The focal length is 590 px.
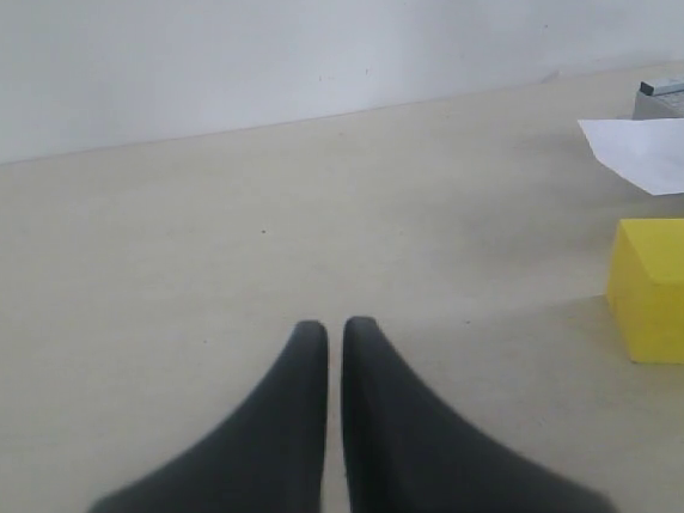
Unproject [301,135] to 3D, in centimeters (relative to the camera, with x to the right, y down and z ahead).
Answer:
(-4.5, -13.5, 65.0)

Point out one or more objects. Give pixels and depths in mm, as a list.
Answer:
- paper (660, 151): 460 mm

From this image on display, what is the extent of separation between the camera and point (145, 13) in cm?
59.7

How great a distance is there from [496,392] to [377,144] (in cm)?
34.1

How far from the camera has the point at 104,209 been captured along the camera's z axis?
0.55m

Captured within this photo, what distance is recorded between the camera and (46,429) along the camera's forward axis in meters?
0.35

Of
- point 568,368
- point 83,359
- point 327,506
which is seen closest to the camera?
point 327,506

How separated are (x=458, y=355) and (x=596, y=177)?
25.2 centimetres

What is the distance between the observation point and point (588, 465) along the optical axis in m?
0.30

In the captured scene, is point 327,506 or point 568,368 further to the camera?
point 568,368

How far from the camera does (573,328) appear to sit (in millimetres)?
376

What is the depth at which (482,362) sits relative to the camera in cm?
35.9

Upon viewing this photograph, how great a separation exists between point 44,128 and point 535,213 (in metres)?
0.53

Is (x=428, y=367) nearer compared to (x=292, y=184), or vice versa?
(x=428, y=367)

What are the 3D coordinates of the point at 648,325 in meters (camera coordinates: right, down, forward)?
(0.168, 0.038, 0.331)

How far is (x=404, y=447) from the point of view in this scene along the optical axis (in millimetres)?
71

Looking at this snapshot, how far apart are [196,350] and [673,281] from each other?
0.28 metres

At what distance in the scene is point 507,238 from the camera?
17.99 inches
